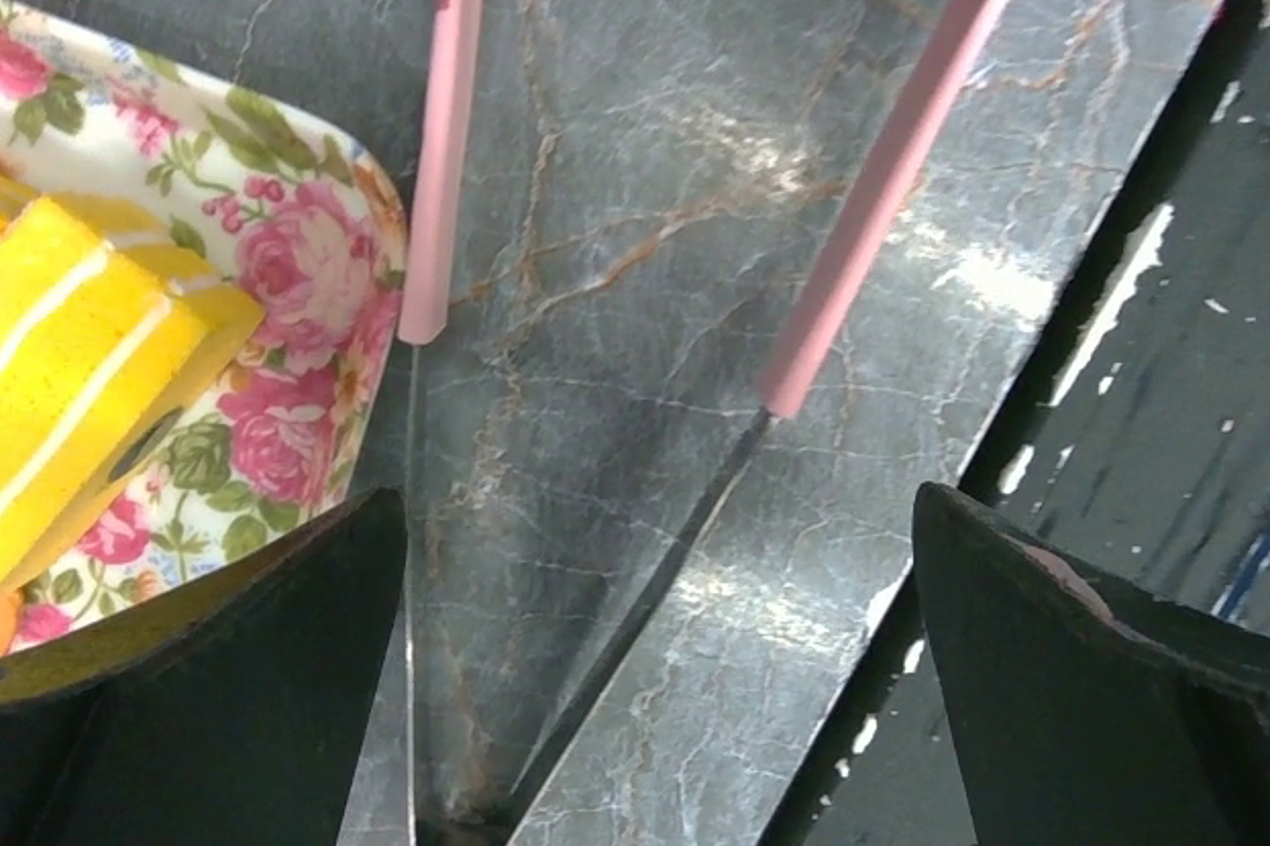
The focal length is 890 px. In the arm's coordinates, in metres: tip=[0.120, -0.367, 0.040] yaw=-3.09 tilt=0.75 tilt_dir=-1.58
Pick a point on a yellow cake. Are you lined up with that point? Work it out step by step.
Yellow cake: at (49, 374)
Going straight down, the gripper lands at: (647, 470)
Error right in the picture ≈ -0.096 m
Error up in the picture ≈ 0.025 m
Picture right, in the arm's axes = (cos(yaw), sin(yaw)) = (cos(-3.09), sin(-3.09)) = (-0.999, -0.052)
Picture up, in the arm's axes = (-sin(yaw), cos(yaw)) = (0.052, -0.999)
Move = error right * picture right + error up * picture up = -0.096 * (-0.999, -0.052) + 0.025 * (0.052, -0.999) = (0.097, -0.020) m
New position = tip + move = (0.120, -0.367) + (0.097, -0.020) = (0.217, -0.387) m
Length of the move = sqrt(0.097^2 + (-0.020)^2) = 0.099 m
Lined up (within 0.02 m)? 0.099 >= 0.02, so no
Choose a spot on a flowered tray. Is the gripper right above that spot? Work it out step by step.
Flowered tray: at (72, 111)
Going straight down, the gripper lands at: (647, 470)
Error right in the picture ≈ -0.103 m
Error up in the picture ≈ 0.069 m
Picture right, in the arm's axes = (cos(yaw), sin(yaw)) = (cos(-3.09), sin(-3.09)) = (-0.999, -0.052)
Picture up, in the arm's axes = (-sin(yaw), cos(yaw)) = (0.052, -0.999)
Move = error right * picture right + error up * picture up = -0.103 * (-0.999, -0.052) + 0.069 * (0.052, -0.999) = (0.106, -0.064) m
New position = tip + move = (0.120, -0.367) + (0.106, -0.064) = (0.226, -0.431) m
Length of the move = sqrt(0.106^2 + (-0.064)^2) = 0.124 m
Lined up (within 0.02 m)? 0.124 >= 0.02, so no
